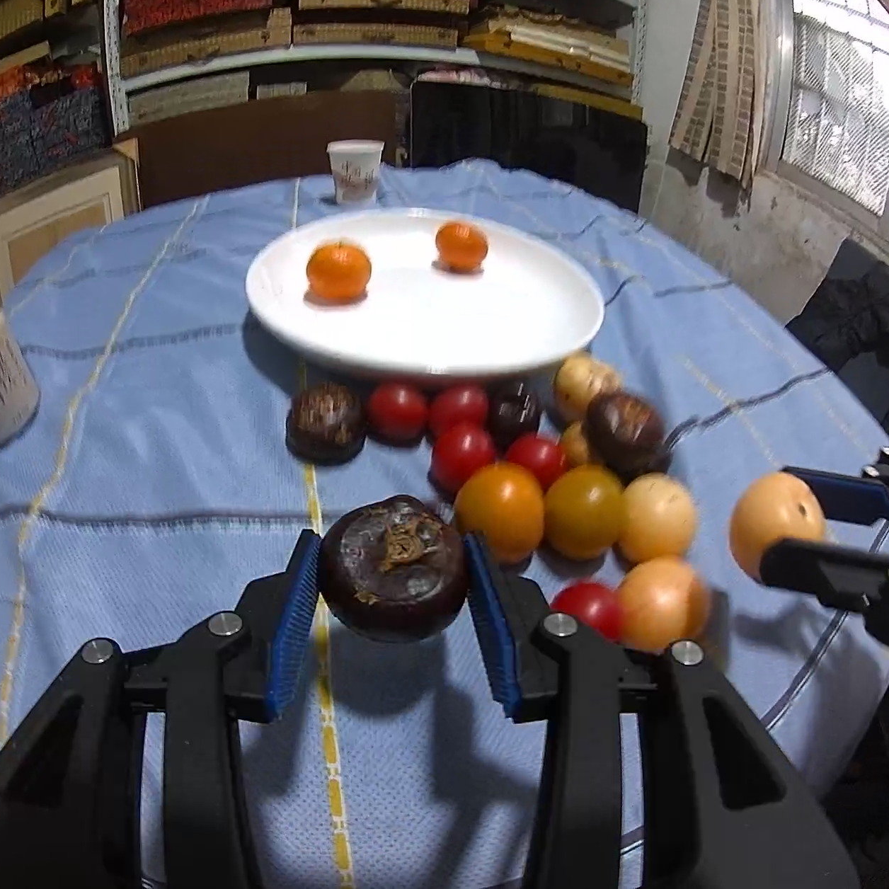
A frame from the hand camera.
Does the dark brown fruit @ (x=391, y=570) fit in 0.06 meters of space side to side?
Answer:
yes
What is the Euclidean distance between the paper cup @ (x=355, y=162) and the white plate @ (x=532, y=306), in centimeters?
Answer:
About 32.2 centimeters apart.
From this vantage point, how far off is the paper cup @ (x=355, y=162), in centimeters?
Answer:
The depth is 46.6 centimeters.
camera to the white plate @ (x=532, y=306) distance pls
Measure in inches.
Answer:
It's roughly 12.5 inches from the lens.
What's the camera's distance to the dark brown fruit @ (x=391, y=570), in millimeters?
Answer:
It's about 105 millimeters away.
